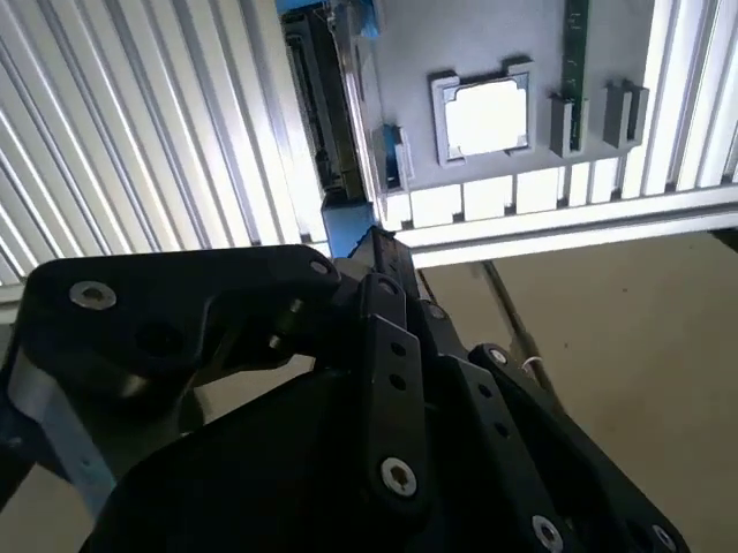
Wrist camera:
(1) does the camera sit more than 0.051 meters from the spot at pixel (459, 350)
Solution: yep
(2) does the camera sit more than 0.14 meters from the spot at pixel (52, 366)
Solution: nope
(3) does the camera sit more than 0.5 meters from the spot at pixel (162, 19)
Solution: nope
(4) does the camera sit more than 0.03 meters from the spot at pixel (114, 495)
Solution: yep
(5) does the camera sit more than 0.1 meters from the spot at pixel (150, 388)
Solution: nope
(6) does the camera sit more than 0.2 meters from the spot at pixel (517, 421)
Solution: nope
